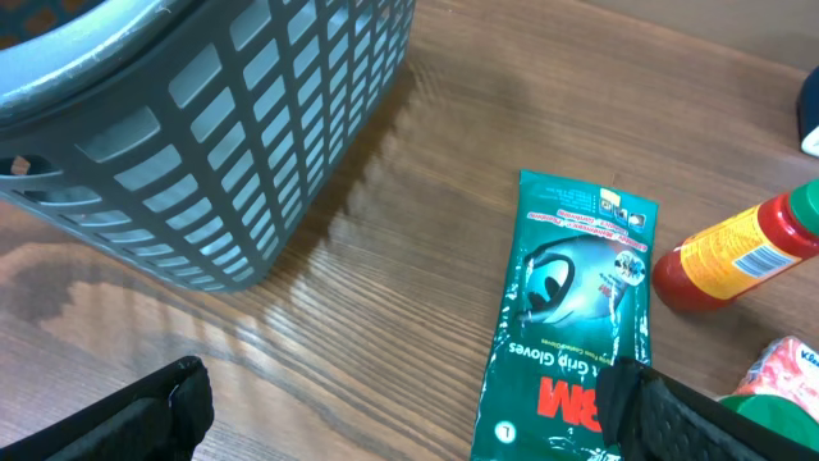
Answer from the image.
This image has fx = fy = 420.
- If you packed items into a bag while scanning the picture left to right, would the green cap located at (769, 410) go in after the teal packet located at (572, 319)?
(A) no
(B) yes
- (B) yes
- If this image were mirrored left-to-right, would the green cap located at (769, 410) then be to the right or left of the teal packet located at (572, 319)?
(A) left
(B) right
- (A) left
